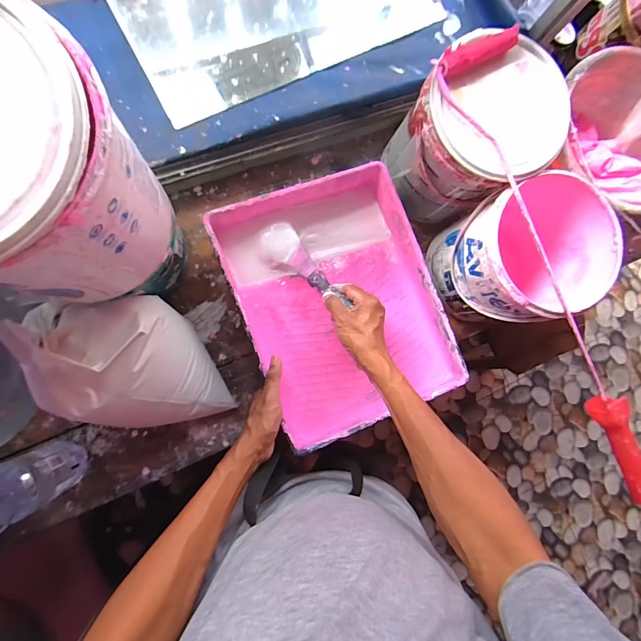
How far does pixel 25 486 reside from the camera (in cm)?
40.0

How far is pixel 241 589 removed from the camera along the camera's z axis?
0.292 metres

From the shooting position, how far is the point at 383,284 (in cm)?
56.0

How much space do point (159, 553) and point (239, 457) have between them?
11.3 centimetres

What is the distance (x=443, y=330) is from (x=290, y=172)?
0.359m

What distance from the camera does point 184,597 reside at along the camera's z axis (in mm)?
328

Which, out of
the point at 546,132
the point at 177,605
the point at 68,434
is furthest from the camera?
the point at 68,434

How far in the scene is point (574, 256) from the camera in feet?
1.710

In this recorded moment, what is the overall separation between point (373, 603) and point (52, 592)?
1100 millimetres

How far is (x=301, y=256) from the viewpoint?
532mm

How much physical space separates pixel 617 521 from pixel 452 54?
6.227ft

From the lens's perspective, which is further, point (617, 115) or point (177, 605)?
point (617, 115)

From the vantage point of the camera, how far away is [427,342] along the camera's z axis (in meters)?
0.552

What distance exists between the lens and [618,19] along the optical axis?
21.17 inches

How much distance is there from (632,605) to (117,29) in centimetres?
248.6

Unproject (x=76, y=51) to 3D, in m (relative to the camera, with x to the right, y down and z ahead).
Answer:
(-0.150, -0.166, 0.220)

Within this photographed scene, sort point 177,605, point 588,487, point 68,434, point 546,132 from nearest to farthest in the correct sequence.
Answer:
point 177,605 < point 546,132 < point 68,434 < point 588,487

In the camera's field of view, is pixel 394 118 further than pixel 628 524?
No

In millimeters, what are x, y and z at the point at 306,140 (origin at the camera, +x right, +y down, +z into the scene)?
(-23, -286, 567)

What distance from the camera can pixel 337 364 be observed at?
530 mm

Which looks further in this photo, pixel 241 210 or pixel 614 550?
pixel 614 550

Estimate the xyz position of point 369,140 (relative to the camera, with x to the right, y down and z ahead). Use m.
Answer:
(0.082, -0.305, 0.605)

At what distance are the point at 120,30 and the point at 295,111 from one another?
0.290 metres
